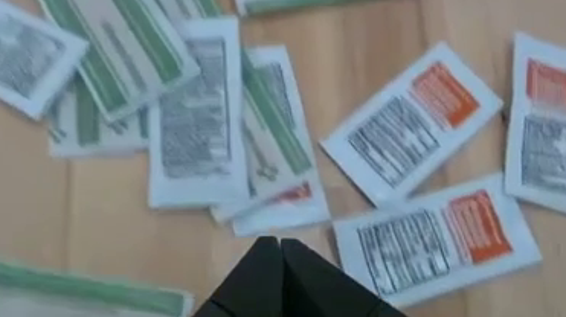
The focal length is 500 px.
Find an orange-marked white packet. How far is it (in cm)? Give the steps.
Pixel: (438, 238)
Edge pixels: (421, 196), (449, 291)
Size in the image = sqrt((449 - 421)**2 + (291 - 196)**2) = 99 px
Actual size ~ 3.1 cm
Depth = focal length * actual size / size in the image = 500 * 3.1 / 99 = 15.7 cm
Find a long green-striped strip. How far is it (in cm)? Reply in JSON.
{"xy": [26, 304], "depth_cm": 14.3}
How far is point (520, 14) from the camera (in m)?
0.184
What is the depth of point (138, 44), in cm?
16.8
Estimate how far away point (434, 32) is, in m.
0.178
